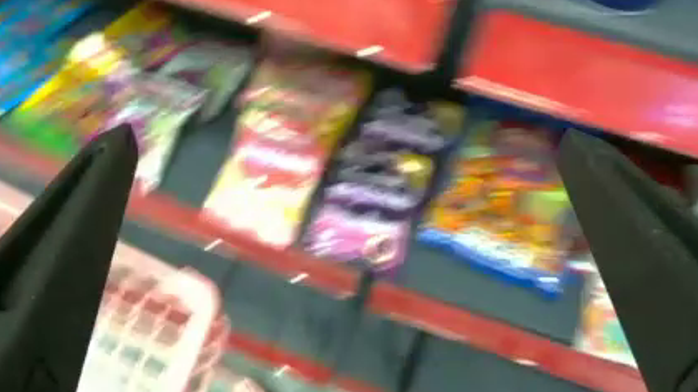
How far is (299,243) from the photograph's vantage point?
624 millimetres

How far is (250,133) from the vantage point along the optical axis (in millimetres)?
652

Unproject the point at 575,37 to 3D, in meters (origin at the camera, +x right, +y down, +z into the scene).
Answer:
(0.102, -0.072, 0.248)

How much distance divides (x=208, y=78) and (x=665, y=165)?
58.7 centimetres

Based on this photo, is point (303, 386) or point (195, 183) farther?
point (303, 386)

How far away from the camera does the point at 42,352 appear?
0.078 m

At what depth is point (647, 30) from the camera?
0.810 ft

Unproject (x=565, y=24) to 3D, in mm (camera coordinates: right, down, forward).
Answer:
(98, -78, 248)

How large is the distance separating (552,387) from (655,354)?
95.1cm

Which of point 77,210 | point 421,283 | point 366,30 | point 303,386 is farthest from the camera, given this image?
point 303,386

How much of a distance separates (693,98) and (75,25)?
2.567 ft

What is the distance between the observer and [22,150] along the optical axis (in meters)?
0.699

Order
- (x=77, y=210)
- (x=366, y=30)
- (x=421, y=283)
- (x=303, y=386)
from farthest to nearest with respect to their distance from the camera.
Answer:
(x=303, y=386) → (x=421, y=283) → (x=366, y=30) → (x=77, y=210)

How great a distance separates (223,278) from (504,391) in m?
0.519

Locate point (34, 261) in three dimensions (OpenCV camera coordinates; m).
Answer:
(-0.051, 0.011, 0.085)

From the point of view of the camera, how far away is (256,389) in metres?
0.976

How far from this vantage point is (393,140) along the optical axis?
2.225 ft

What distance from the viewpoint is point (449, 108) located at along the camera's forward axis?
69.8 centimetres

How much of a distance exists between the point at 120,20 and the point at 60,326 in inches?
30.12

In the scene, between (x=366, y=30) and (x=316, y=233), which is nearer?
(x=366, y=30)

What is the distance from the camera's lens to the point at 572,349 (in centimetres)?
60.6

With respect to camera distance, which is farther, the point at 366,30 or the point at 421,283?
the point at 421,283

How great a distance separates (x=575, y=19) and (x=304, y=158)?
0.421m
